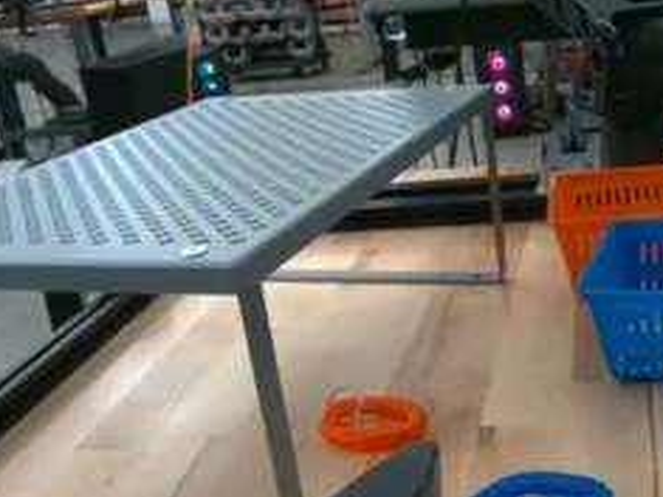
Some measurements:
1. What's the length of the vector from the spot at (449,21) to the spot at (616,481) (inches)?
33.9 inches
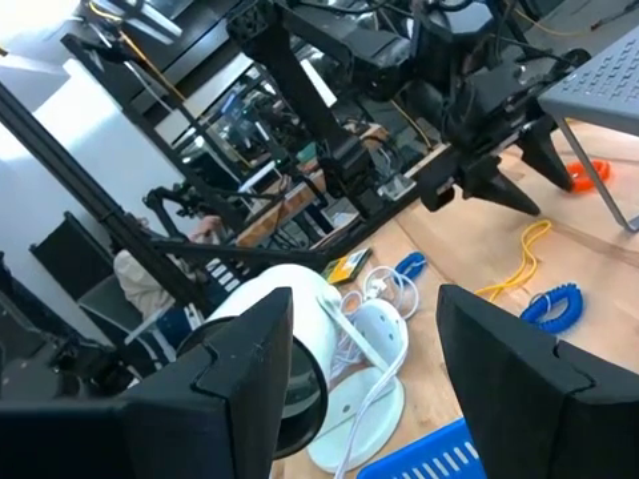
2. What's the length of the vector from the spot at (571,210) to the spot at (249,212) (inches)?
75.1 inches
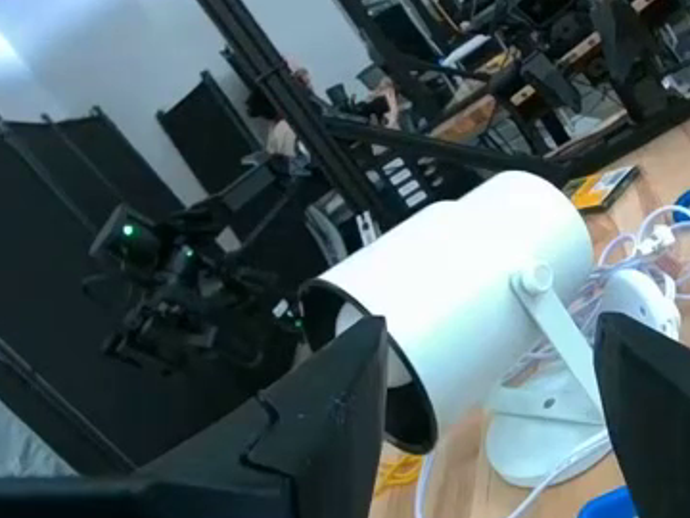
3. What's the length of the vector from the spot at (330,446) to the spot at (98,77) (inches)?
165.1 inches
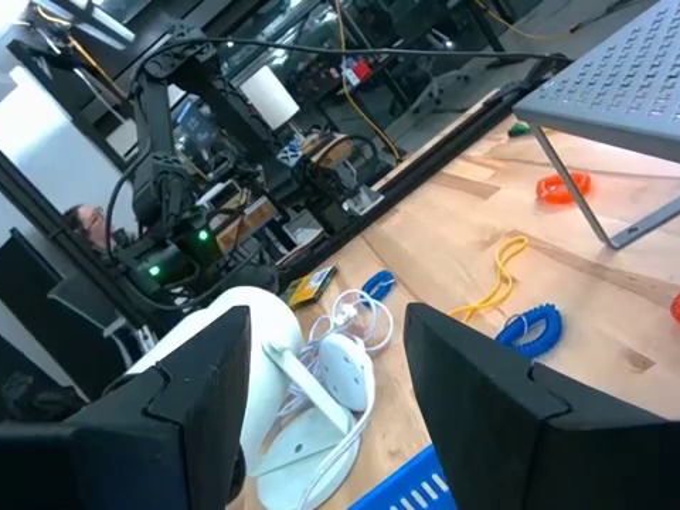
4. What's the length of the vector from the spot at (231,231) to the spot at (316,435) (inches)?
60.5 inches
